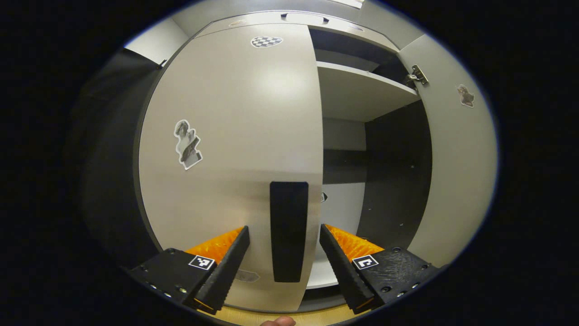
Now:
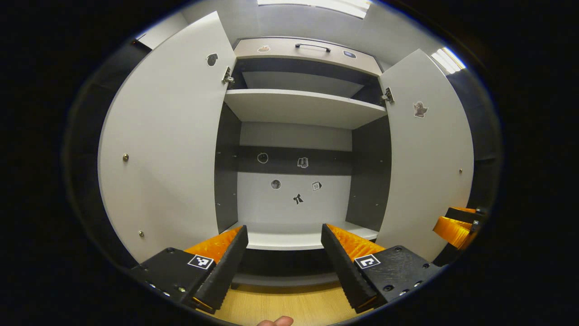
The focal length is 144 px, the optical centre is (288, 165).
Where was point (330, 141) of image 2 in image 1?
[338, 138]
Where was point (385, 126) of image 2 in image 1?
[419, 115]
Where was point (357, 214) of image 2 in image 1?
[372, 233]
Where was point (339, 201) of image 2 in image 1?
[350, 214]
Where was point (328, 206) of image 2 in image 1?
[335, 221]
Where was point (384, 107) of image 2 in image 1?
[415, 90]
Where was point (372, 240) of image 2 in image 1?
hidden
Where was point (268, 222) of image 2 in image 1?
hidden
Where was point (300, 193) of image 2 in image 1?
hidden
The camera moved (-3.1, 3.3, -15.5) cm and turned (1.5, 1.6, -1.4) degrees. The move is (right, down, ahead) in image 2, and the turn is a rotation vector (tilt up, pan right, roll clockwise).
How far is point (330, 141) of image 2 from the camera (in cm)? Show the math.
In image 1: (338, 138)
Lens distortion: small
Corrected for the turn = (338, 138) rotated by (-1.5, -1.6, 1.4) degrees = (334, 143)
Shift in x = 334 − 330 = 4 px, too small to triangulate
Estimated depth ≈ 61.1 cm
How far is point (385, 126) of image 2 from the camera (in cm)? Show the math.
In image 1: (419, 115)
Lens distortion: too large to triangulate
Estimated depth ≈ 36.7 cm
